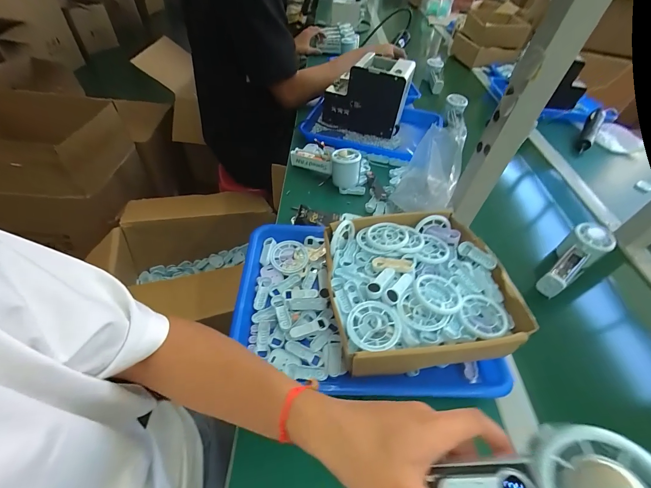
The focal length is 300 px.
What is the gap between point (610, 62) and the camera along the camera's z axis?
41.85 inches

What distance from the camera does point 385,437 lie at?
0.190 meters

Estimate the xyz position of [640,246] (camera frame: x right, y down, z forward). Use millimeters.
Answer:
(555, 4, 525)

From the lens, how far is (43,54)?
1.950 m

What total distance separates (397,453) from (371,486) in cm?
2.5

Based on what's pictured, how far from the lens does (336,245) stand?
39.2 cm

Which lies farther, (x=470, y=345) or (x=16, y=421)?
(x=470, y=345)

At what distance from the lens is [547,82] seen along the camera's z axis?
0.340m

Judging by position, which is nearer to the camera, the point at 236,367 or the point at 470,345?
the point at 236,367

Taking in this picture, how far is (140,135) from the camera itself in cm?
118.1

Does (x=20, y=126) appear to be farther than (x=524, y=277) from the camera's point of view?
Yes

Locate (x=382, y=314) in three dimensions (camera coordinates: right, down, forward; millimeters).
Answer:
(65, 82, 341)

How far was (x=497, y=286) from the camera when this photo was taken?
372 mm

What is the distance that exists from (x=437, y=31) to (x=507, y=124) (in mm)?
1720

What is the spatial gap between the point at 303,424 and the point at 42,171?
3.705ft

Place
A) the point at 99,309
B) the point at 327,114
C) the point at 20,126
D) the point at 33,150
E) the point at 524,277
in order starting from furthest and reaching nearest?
the point at 20,126
the point at 33,150
the point at 327,114
the point at 524,277
the point at 99,309

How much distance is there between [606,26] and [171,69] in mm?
1489

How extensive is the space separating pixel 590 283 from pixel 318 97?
772 millimetres

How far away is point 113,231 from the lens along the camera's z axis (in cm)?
72.3

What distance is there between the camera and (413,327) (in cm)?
32.9

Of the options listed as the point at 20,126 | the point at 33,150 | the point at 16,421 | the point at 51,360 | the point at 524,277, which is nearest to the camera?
the point at 16,421

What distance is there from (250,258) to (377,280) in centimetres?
19.6

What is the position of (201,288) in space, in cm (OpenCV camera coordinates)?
(-30.7, 11.0, 73.6)
